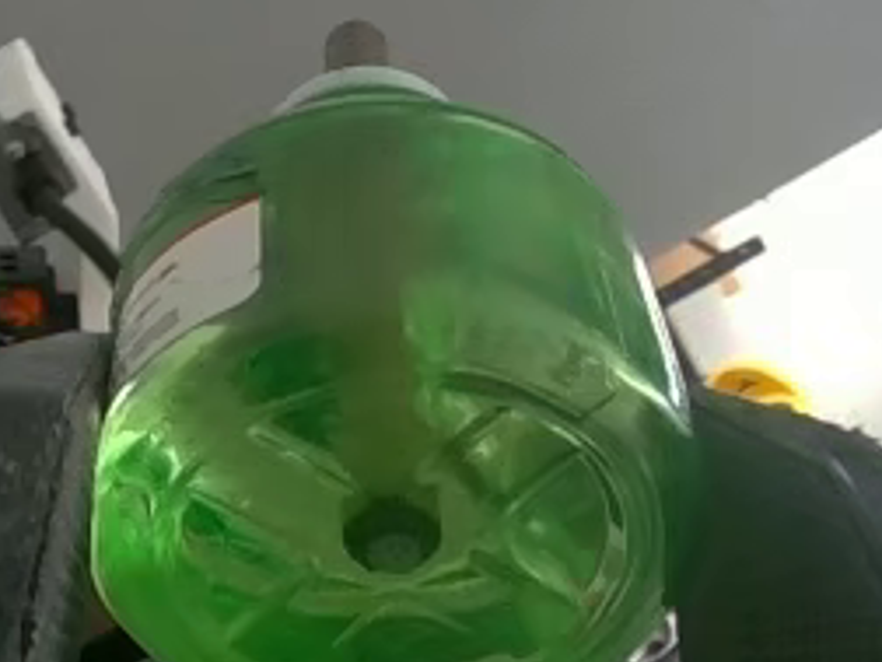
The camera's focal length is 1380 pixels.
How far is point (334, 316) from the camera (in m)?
0.09
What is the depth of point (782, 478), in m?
0.09
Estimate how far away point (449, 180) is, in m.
0.10
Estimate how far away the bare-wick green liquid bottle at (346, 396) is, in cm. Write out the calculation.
Real size: about 3.9 cm
Endpoints: (118, 372), (686, 432)
Size in the image = sqrt((686 - 118)^2 + (432 - 372)^2) = 571 px
Depth = focal length * real size / size in the image = 1380 * 3.9 / 571 = 9.4 cm
